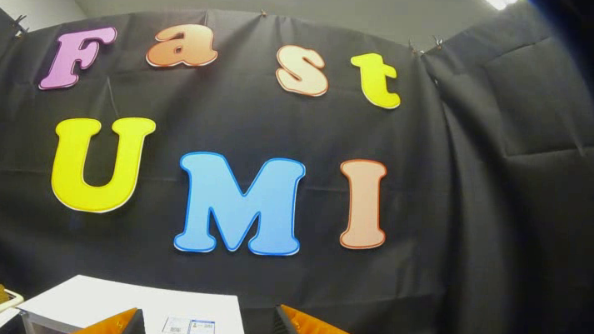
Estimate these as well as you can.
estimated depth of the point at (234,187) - 68 centimetres.
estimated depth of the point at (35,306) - 22 centimetres.
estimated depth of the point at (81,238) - 49 centimetres.
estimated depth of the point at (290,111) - 79 centimetres.
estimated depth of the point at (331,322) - 66 centimetres.
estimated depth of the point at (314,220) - 73 centimetres.
